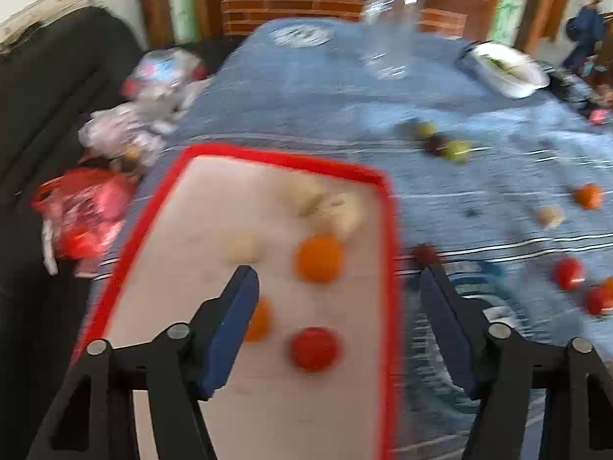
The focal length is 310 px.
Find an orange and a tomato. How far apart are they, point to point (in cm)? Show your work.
Orange: pixel (319, 255), depth: about 21.2 cm
Tomato: pixel (314, 347), depth: about 16.7 cm
Offset across the image: about 4.9 cm
Depth offset = 21.2 - 16.7 = 4.5 cm
Distance = sqrt(offset across the image^2 + depth offset^2) = sqrt(4.9^2 + 4.5^2) = 6.7 cm
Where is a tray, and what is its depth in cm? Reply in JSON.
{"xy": [294, 438], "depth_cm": 14.2}
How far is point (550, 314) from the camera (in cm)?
21.4
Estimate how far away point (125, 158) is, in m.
0.636
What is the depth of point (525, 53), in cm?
112.6
